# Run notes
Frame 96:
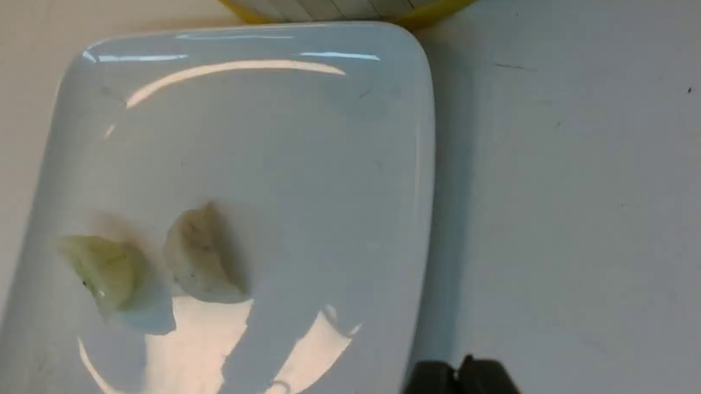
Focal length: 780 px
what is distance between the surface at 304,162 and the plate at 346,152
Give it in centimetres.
Approx. 2.4 cm
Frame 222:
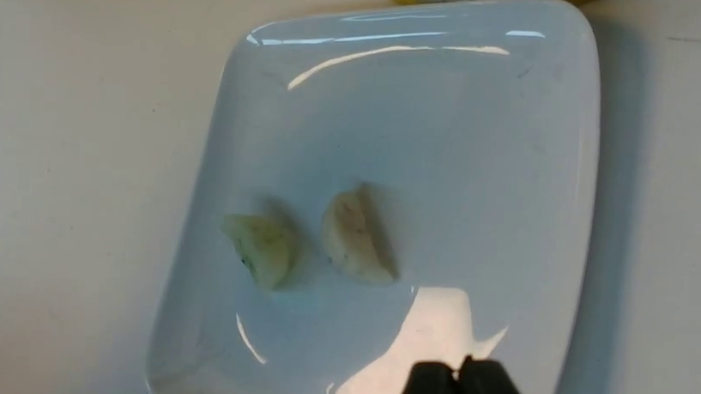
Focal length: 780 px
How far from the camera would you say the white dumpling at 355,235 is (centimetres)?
Approx. 39.4 cm
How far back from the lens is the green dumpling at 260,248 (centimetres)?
Approx. 41.7 cm
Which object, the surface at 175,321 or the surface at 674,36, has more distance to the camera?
The surface at 175,321
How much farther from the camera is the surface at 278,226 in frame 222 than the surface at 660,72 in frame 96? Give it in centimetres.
7.6 cm
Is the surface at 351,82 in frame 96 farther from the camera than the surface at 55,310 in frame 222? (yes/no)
No
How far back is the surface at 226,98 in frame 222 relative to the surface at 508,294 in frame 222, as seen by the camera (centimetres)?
Approx. 12.1 cm
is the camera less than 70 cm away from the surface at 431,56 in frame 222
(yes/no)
Yes
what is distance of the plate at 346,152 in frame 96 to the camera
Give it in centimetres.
Approx. 40.7 cm
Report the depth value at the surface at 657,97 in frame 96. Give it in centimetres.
Approx. 35.4 cm
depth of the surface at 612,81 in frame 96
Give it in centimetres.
Approx. 36.6 cm
